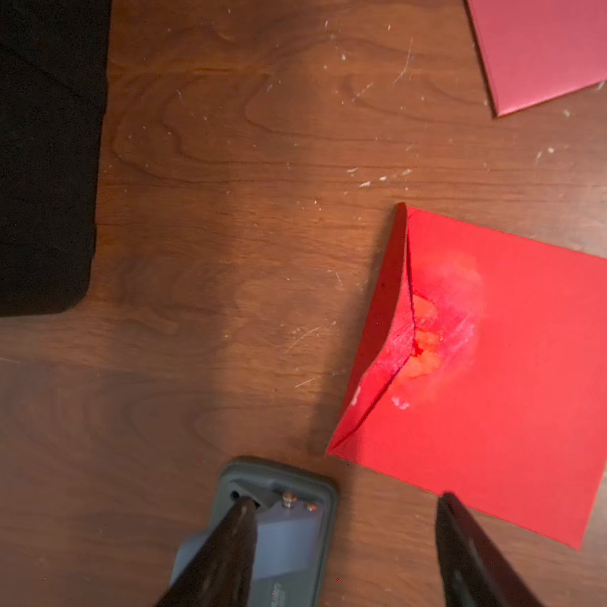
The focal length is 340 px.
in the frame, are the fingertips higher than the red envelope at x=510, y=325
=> No.
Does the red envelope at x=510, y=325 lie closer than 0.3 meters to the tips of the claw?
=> Yes.
